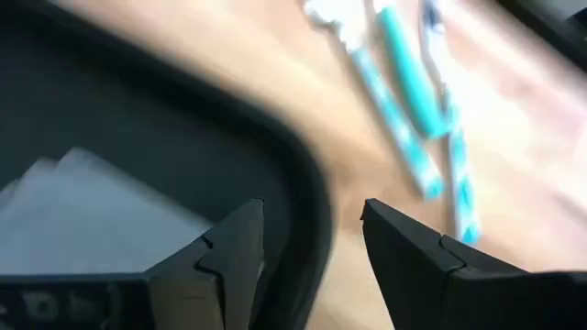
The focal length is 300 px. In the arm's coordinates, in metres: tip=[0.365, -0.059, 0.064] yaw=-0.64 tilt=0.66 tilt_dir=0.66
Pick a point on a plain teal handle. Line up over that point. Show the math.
Plain teal handle: pixel (418, 92)
Going straight down, the gripper lands at: (281, 227)
Gap right in the picture ≈ 0.106 m
Gap up in the picture ≈ 0.105 m
Picture right, in the arm's axes = (cos(yaw), sin(yaw)) = (cos(-0.64), sin(-0.64)) = (0.802, -0.597)
Picture up, in the arm's axes = (-sin(yaw), cos(yaw)) = (0.597, 0.802)
Move = gap right · picture right + gap up · picture up = 0.106 · (0.802, -0.597) + 0.105 · (0.597, 0.802) = (0.148, 0.021) m
New position = tip + move = (0.365, -0.059) + (0.148, 0.021) = (0.513, -0.038) m
Distance to move = √(0.148² + 0.021²) = 0.149 m
Already lined up (within 0.02 m)? 0.149 ≥ 0.02, so no
